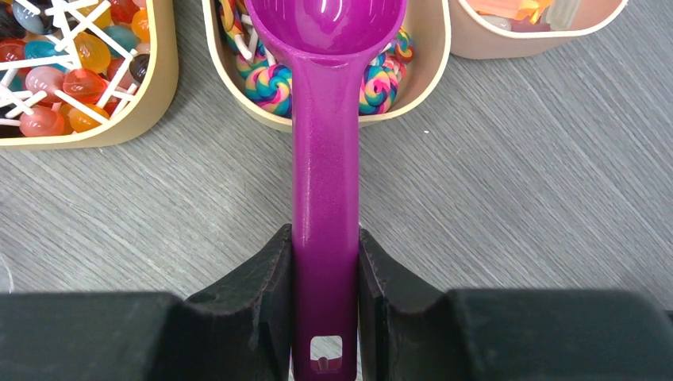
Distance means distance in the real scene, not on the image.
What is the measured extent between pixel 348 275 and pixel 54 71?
143mm

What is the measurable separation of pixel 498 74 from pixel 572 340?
20.4cm

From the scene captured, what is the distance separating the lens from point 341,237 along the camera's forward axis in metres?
0.110

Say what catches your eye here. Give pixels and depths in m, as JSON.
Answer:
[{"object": "magenta scoop", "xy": [325, 159], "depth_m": 0.110}, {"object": "candies", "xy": [268, 83], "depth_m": 0.160}, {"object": "yellow tray", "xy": [159, 95], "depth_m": 0.143}, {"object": "beige tray", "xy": [442, 40], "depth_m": 0.149}]

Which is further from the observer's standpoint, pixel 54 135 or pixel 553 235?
pixel 553 235

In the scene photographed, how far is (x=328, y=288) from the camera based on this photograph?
109 mm

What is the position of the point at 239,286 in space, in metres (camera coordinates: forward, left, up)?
(0.083, 0.023, -0.022)

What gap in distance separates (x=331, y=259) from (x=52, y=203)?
0.480 ft

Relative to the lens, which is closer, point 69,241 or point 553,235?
point 69,241

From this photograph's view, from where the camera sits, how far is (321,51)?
127 mm

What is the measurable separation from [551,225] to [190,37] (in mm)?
234

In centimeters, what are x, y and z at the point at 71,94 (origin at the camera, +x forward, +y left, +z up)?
(13.6, 10.4, 4.0)

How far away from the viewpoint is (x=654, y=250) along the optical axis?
0.744ft

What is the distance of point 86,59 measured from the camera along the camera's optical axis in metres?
0.139

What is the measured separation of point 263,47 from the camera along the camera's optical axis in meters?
0.164

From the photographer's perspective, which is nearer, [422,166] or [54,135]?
[54,135]

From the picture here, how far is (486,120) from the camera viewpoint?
201 millimetres

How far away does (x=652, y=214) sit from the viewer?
0.225 meters
